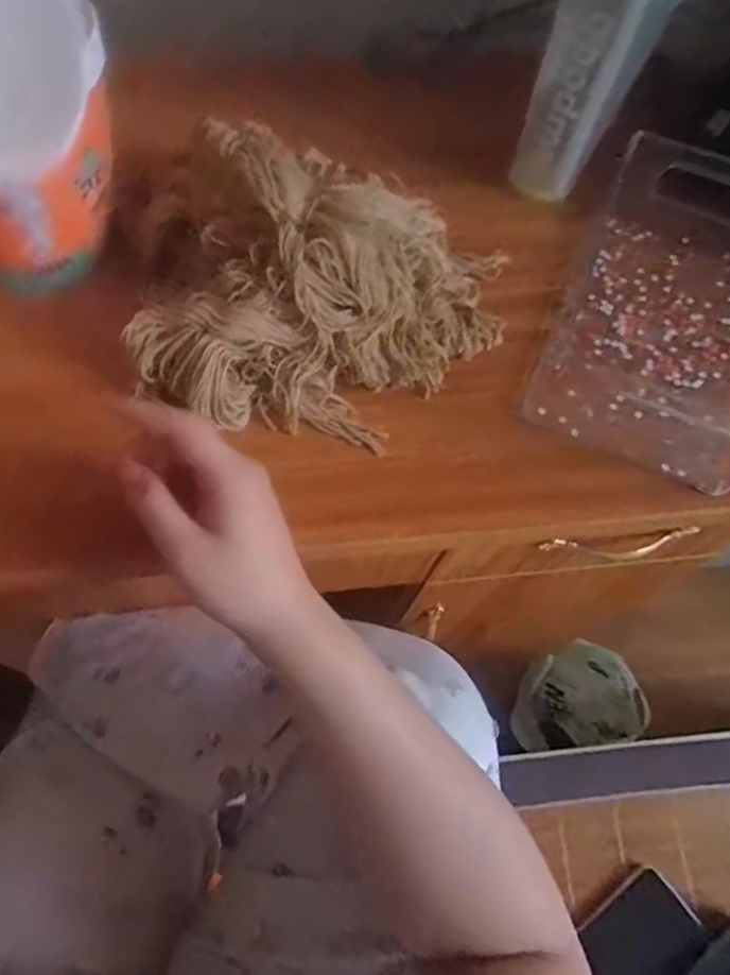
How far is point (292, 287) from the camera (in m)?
0.392
